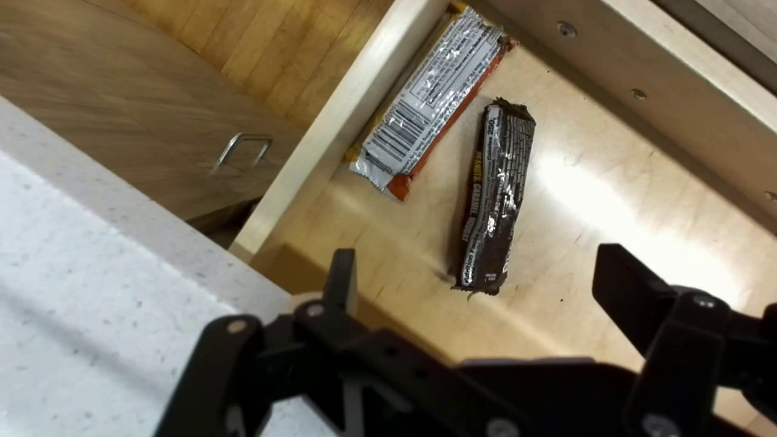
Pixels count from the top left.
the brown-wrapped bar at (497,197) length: 12.0 centimeters
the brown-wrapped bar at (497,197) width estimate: 3.5 centimeters
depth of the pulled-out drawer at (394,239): 30.8 centimeters
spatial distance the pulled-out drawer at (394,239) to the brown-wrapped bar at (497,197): 7.8 centimeters
